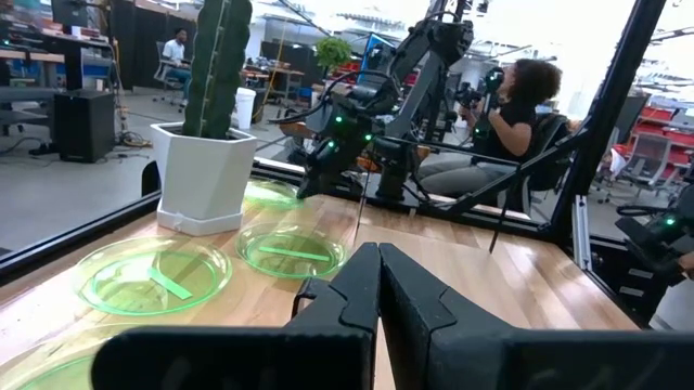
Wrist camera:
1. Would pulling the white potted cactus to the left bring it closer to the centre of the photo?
no
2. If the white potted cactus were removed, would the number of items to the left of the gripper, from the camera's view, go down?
yes
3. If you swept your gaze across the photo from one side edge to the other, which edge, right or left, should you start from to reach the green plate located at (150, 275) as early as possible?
left
